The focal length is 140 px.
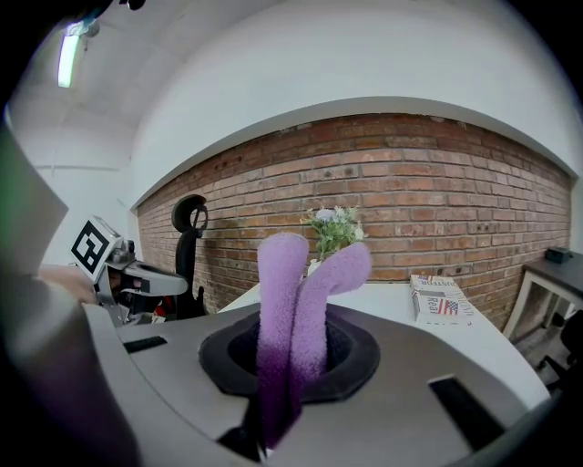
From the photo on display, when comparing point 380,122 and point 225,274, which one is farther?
point 225,274

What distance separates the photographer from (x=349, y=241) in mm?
430

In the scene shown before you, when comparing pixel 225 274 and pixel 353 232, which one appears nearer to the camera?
pixel 353 232

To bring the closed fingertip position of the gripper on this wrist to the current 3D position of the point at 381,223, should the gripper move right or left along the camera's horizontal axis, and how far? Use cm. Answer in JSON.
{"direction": "right", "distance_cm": 34.6}

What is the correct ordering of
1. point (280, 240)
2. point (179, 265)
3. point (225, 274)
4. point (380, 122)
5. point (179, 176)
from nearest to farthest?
point (280, 240) < point (179, 265) < point (380, 122) < point (225, 274) < point (179, 176)

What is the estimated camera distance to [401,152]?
0.411 m

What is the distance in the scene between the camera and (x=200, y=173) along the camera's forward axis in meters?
0.802

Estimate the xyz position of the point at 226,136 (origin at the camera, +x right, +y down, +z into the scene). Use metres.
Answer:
(-0.304, -0.439, 0.520)

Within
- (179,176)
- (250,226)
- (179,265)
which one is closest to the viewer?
(179,265)

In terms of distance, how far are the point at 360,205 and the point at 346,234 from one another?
0.537 feet

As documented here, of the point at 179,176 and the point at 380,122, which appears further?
the point at 179,176

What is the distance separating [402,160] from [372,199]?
20.6 cm

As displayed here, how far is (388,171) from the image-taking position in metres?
0.441

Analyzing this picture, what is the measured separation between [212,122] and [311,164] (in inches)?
22.70

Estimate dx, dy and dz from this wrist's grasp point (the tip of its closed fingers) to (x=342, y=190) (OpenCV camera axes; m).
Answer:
(0.205, -0.219, 0.406)

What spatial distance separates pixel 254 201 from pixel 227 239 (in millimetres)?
289

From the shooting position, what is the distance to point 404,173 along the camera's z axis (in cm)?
41.9

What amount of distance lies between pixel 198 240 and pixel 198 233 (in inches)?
15.41

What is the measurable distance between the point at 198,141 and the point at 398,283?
1.199 meters

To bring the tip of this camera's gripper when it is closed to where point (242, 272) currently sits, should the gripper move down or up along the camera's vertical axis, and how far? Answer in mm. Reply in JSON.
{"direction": "down", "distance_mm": 174}

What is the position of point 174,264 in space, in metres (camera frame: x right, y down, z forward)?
(-1.152, 0.319, 1.078)

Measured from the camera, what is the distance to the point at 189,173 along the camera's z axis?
0.855 m

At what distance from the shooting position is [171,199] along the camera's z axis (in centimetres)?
98.5

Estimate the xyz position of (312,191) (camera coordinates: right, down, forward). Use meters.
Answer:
(0.083, -0.167, 0.556)

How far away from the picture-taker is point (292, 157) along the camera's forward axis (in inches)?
22.41

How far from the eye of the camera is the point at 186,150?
0.641 meters

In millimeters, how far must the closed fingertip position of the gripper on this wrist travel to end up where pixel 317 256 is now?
485
